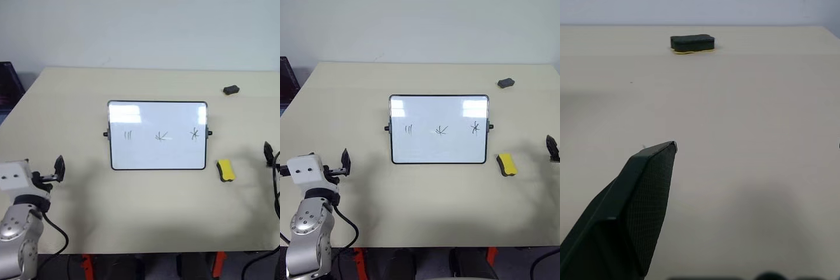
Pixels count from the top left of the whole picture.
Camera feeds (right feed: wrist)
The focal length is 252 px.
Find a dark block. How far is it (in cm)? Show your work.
Pixel: (692, 42)
Opposite edges: (670, 45), (714, 42)
Apparent size = √((714 - 670)² + (45 - 42)²) = 44 px
Physical size ≈ 7.2 cm
Distance = focal length · physical size / apparent size = 252 · 7.2 / 44 = 41.2 cm
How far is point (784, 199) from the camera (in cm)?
15.2
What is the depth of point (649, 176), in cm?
7.3
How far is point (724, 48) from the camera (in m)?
0.433
